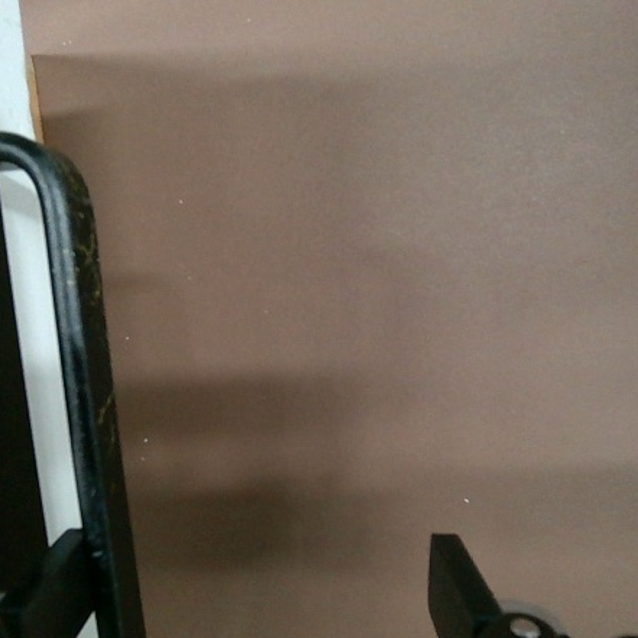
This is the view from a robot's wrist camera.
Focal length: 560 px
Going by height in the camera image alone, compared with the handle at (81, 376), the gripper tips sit lower.
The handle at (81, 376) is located 8 cm from the end effector's fingertips.
